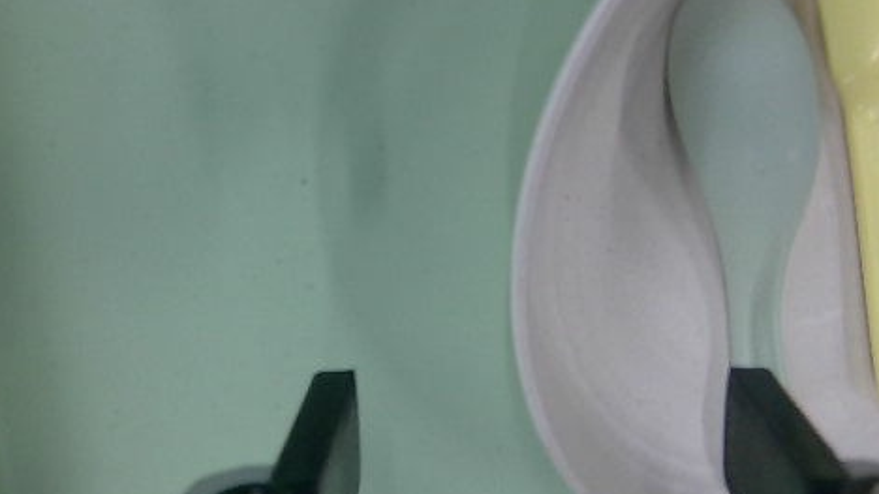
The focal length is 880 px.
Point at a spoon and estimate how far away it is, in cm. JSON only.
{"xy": [740, 70], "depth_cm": 18.9}
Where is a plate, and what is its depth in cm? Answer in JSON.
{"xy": [620, 337], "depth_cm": 22.0}
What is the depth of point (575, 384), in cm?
21.3
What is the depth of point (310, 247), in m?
0.186
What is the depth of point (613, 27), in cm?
19.1
